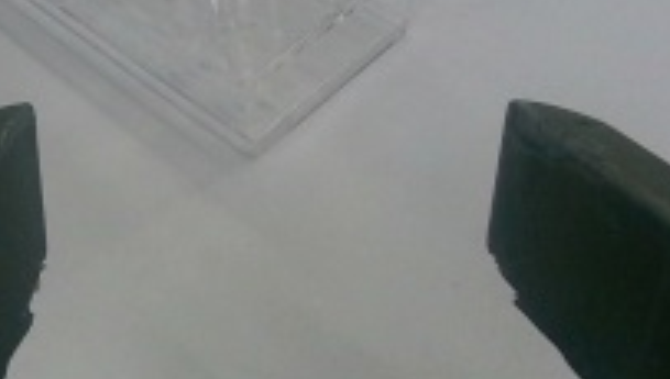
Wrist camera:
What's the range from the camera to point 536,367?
The depth is 192 millimetres.
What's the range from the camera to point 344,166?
The depth is 227 millimetres.
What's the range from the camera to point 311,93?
The depth is 237 millimetres.
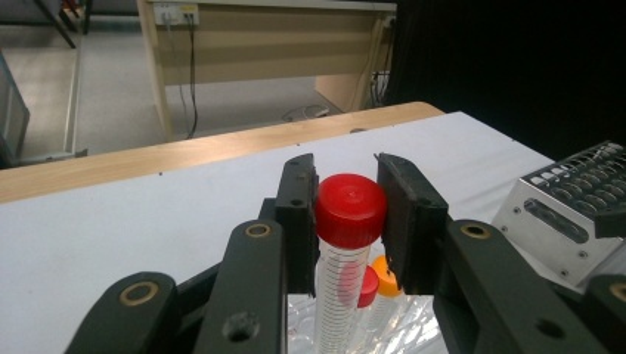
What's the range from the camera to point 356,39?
The depth is 1776 millimetres.
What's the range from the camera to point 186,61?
The depth is 1431 millimetres.
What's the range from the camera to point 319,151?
The depth is 491 millimetres.
